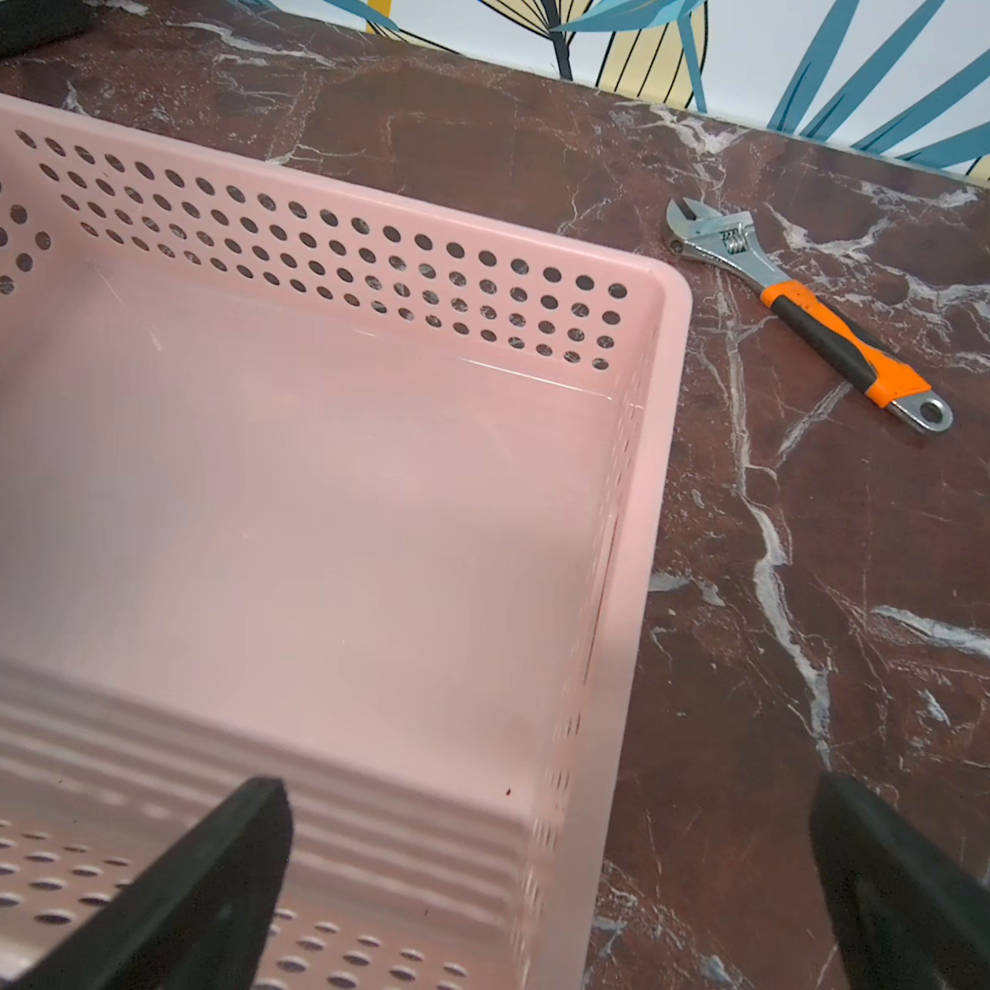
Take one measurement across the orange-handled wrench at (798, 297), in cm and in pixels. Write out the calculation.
Real size ≈ 20.1 cm
Endpoints: (671, 202), (952, 414)
Apparent size = sqrt((952 - 671)^2 + (414 - 202)^2) = 352 px
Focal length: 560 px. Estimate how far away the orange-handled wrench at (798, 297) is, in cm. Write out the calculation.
Distance from the camera = focal length * real size / apparent size = 560 * 20.1 / 352 = 32.0 cm
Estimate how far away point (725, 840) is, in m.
0.221
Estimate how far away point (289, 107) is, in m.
0.383
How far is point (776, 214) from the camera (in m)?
0.375
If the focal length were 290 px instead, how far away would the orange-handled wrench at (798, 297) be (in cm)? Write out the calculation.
Distance from the camera = focal length * real size / apparent size = 290 * 20.1 / 352 = 16.6 cm
